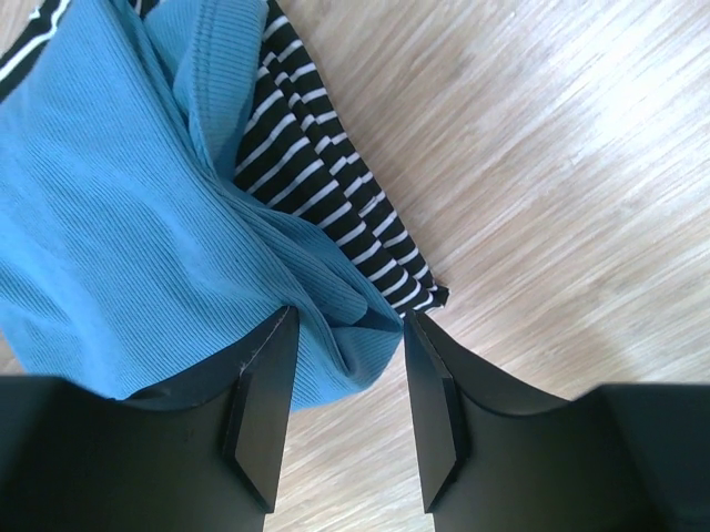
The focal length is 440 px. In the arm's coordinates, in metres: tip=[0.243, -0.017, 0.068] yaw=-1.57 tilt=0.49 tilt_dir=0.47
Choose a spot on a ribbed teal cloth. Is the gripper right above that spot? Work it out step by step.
Ribbed teal cloth: at (141, 265)
Going straight down, the gripper lands at: (349, 315)
Gap right in the image ~ -0.071 m
Gap up in the image ~ 0.016 m
Image right, in the arm's axes = (cos(yaw), sin(yaw)) = (cos(-1.57), sin(-1.57)) = (0.001, -1.000)
Image up, in the arm's axes = (-sin(yaw), cos(yaw)) = (1.000, 0.001)
Move = gap right * image right + gap up * image up = -0.071 * (0.001, -1.000) + 0.016 * (1.000, 0.001) = (0.016, 0.071) m
New position = tip + move = (0.243, -0.017) + (0.016, 0.071) = (0.259, 0.054) m
Length of the move = sqrt(0.016**2 + 0.071**2) = 0.073 m
Lined up (within 0.02 m)? 0.073 >= 0.02, so no
